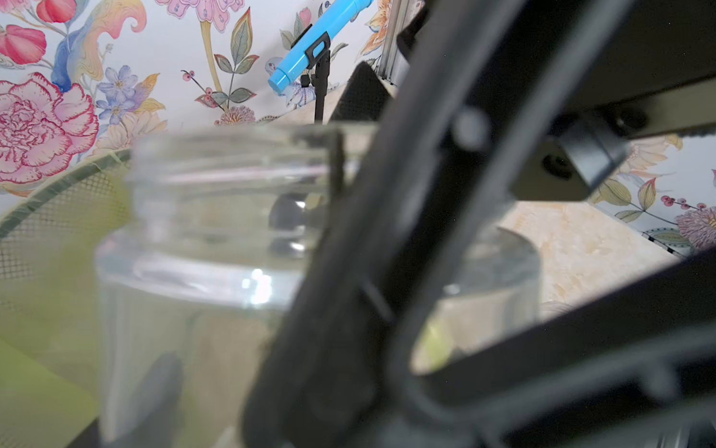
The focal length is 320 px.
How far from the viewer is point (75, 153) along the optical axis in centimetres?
40.5

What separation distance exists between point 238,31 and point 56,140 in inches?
11.95

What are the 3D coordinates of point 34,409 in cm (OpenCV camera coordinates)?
(-19.0, 10.2, 17.4)

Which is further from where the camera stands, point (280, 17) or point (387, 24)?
point (387, 24)

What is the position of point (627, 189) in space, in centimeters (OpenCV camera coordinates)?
(51.7, -6.6, 69.6)

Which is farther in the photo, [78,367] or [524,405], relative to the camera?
[78,367]

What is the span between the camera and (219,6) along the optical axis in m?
0.44

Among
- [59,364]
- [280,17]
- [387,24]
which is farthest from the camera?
[387,24]

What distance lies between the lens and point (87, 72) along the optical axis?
361 millimetres

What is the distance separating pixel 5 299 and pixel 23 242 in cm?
3.1

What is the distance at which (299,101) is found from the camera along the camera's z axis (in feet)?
2.29

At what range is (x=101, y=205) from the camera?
204mm

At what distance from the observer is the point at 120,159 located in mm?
204

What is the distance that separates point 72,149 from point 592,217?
0.86 meters

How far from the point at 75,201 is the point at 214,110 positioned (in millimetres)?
400

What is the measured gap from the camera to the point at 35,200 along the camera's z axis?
0.569ft

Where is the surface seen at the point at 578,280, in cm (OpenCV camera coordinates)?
(34.1, 8.0, 56.2)

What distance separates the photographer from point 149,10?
37.6 cm

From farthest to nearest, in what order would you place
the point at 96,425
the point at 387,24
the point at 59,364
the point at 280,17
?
the point at 387,24, the point at 280,17, the point at 59,364, the point at 96,425

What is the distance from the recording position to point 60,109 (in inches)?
14.23

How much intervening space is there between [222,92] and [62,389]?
467mm

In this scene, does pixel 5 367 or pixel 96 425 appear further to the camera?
pixel 5 367

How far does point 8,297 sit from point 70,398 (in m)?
0.08
